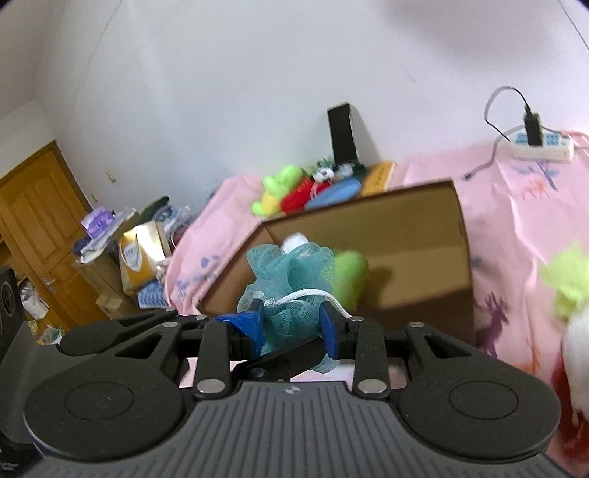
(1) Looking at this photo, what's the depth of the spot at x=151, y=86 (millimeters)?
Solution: 892 millimetres.
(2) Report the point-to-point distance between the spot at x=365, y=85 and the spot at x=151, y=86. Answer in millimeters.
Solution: 860 millimetres.
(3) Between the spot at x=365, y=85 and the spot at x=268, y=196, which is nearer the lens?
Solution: The spot at x=365, y=85.
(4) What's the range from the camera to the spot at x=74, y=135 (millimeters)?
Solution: 1448 millimetres.
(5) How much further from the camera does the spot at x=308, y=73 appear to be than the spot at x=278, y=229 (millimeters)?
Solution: 179 millimetres.
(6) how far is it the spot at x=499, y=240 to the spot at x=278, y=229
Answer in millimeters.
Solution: 355 millimetres.
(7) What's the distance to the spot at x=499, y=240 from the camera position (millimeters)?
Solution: 312 millimetres.
